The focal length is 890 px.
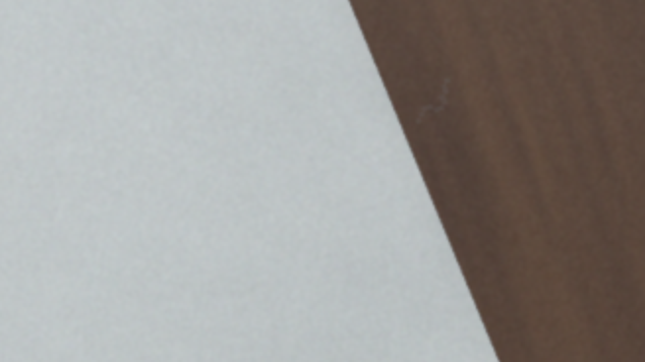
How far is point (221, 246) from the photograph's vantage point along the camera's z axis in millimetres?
110

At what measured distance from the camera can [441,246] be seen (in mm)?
108

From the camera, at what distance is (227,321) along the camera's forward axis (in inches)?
4.54

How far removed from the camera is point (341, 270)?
11.1 centimetres

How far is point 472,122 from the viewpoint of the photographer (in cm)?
9.9

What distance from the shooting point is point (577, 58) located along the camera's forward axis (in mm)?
95

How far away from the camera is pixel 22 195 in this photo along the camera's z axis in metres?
0.108
